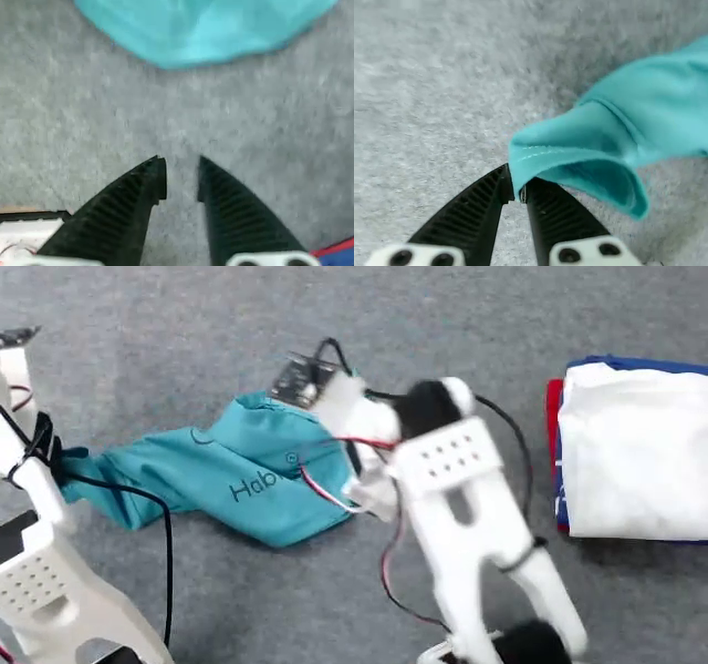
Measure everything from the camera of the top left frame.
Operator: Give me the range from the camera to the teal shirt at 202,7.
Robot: 19.2 centimeters
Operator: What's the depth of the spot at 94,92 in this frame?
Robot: 21.4 centimeters
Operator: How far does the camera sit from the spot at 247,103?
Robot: 21.6 centimeters
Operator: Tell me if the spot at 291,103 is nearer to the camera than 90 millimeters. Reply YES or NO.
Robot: NO
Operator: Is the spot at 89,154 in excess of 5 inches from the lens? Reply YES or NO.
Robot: YES
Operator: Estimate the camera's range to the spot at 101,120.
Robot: 22.2 centimeters
